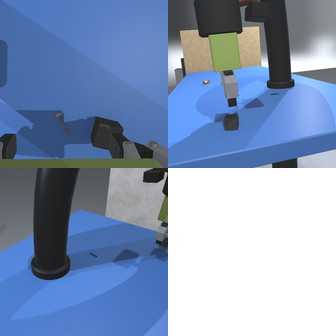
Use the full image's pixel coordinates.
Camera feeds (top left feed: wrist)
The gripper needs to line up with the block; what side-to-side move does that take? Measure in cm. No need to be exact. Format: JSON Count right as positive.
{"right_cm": 3}

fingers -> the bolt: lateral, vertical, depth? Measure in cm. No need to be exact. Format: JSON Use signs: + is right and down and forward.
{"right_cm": 0, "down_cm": 0, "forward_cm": 4}

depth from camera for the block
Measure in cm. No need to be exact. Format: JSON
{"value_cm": 16}

